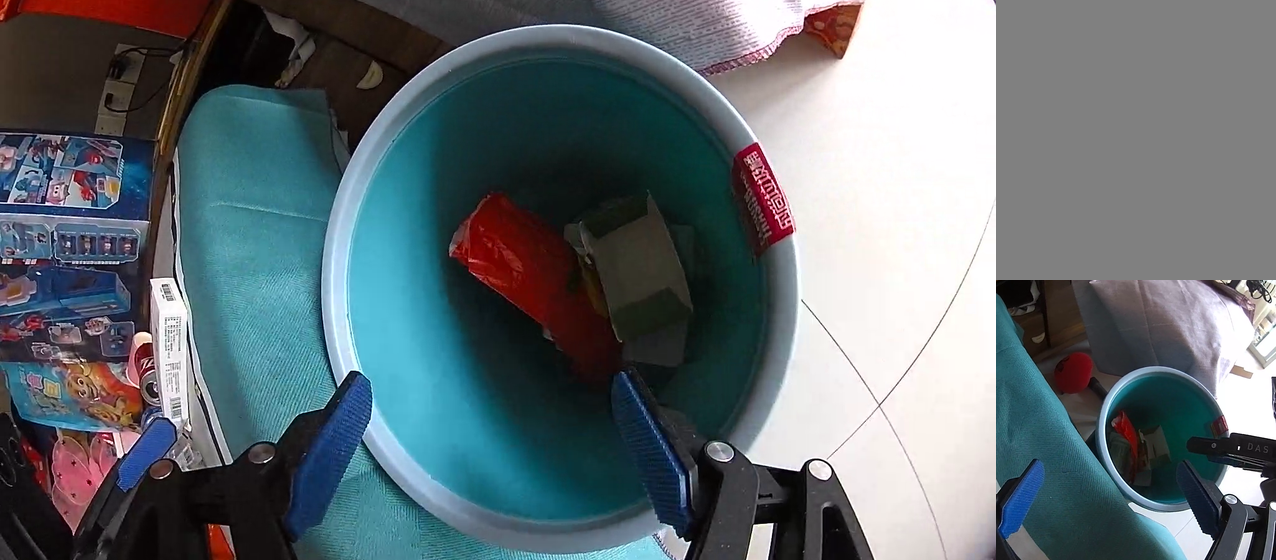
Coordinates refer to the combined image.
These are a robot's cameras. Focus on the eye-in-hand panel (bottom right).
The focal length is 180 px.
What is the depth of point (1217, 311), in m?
0.333
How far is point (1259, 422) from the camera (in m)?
0.875
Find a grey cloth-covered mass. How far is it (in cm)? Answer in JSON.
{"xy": [1158, 300], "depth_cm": 31.5}
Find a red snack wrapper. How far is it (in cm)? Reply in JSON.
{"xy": [1127, 431], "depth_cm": 33.6}
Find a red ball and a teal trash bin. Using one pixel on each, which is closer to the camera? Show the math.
Red ball: at (1073, 373), depth ~ 62.6 cm
Teal trash bin: at (1185, 406), depth ~ 34.6 cm
Comparison: 34.6 < 62.6
Answer: teal trash bin
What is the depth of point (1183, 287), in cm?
33.5
